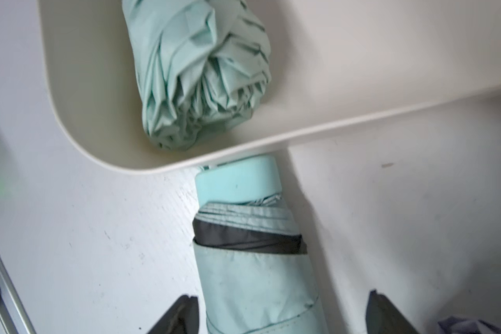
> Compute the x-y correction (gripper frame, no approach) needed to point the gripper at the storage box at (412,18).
Right 8.4 centimetres; up 8.7 centimetres
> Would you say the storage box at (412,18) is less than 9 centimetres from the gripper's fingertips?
No
